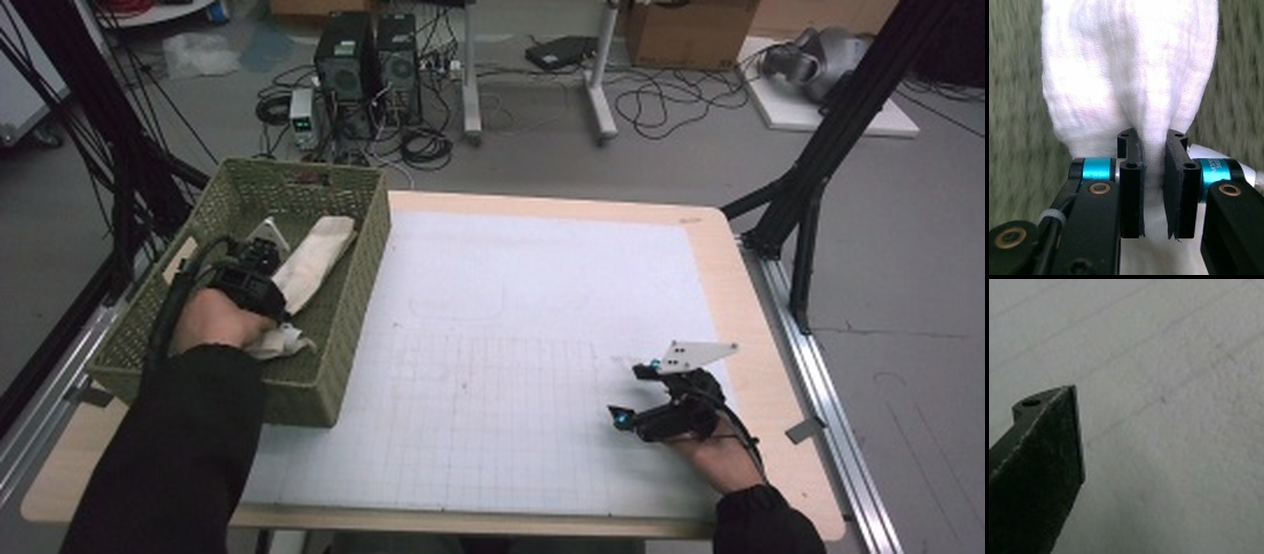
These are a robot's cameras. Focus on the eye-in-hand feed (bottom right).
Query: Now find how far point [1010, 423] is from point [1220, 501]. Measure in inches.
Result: 2.5
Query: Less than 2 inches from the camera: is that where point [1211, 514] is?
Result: No.
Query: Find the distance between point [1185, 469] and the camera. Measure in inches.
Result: 4.5
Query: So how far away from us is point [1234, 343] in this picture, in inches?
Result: 5.1
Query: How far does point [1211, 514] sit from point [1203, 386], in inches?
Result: 1.4
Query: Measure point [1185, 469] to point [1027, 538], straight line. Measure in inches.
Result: 1.9
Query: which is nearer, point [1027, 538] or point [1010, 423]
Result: point [1027, 538]
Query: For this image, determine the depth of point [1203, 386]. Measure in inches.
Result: 4.9
